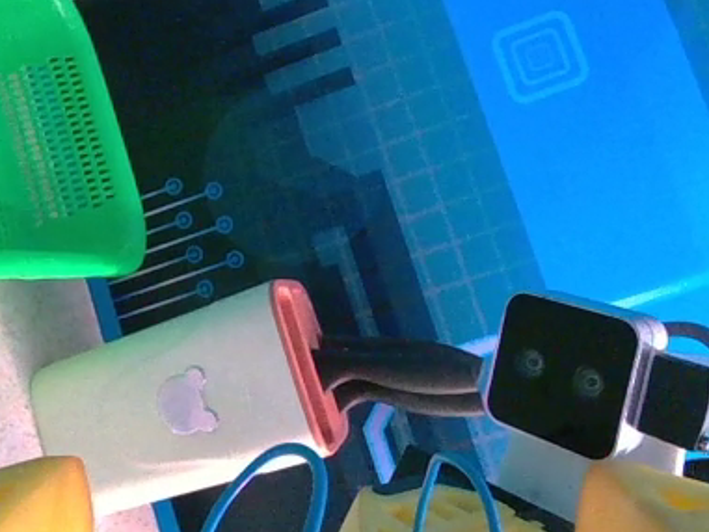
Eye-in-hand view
- What's the depth of the point at (147, 363) in this frame?
[A] 224.0 cm
[B] 51.5 cm
[C] 107.4 cm
[D] 467.1 cm
- B
- I need the actual distance from the point at (147, 363) to the point at (23, 140), not the on-screen one.
[A] 83.3 cm
[B] 12.1 cm
[C] 43.8 cm
[D] 23.1 cm
- D
- The point at (289, 356) or the point at (518, 320): which one is nearer the camera?
[A] the point at (289, 356)
[B] the point at (518, 320)
- B
- how far the point at (518, 320) from the point at (242, 380)
[A] 31.5 cm
[B] 20.5 cm
- A
